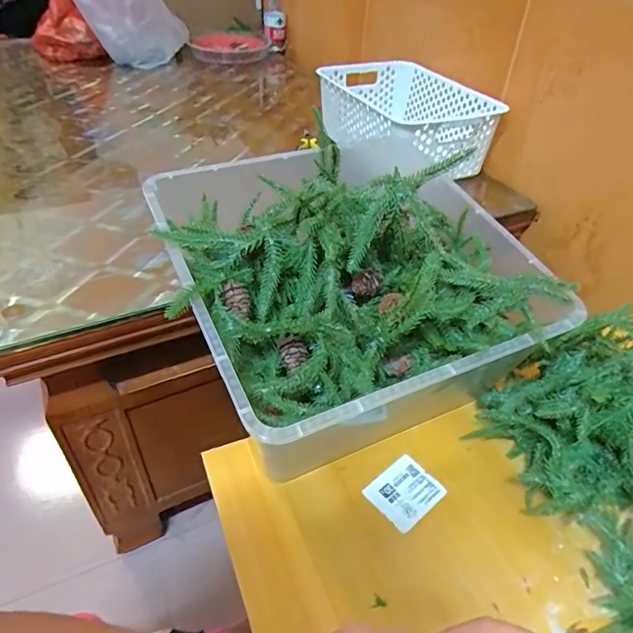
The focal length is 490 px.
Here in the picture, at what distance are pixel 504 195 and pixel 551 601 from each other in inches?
23.87

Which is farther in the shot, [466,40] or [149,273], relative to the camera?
[466,40]

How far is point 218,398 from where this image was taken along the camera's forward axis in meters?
0.726

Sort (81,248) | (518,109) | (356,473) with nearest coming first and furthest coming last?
(356,473) → (81,248) → (518,109)

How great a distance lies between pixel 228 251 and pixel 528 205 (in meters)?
0.546

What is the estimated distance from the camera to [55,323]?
52.4cm

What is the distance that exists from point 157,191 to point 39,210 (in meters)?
0.429

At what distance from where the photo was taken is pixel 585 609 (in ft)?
1.167

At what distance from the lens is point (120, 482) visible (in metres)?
0.731

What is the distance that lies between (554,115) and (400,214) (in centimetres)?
47.2

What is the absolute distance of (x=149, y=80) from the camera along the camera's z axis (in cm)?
123.6

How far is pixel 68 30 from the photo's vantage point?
1.430 m

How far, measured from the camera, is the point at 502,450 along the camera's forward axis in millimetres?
455

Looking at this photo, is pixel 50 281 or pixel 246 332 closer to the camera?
pixel 246 332

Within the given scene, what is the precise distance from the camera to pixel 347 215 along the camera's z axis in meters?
0.406

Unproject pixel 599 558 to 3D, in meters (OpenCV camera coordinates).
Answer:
(0.216, 0.184, 0.371)

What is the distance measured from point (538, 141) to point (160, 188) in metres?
0.582

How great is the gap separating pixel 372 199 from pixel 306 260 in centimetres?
7.4

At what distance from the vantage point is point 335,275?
0.371 metres

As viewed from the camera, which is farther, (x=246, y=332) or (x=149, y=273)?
(x=149, y=273)

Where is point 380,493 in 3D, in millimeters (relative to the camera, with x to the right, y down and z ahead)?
(55, 152, 419)

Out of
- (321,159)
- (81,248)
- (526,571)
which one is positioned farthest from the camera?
(81,248)

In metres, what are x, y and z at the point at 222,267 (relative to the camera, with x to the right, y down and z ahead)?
(-0.077, -0.040, 0.401)
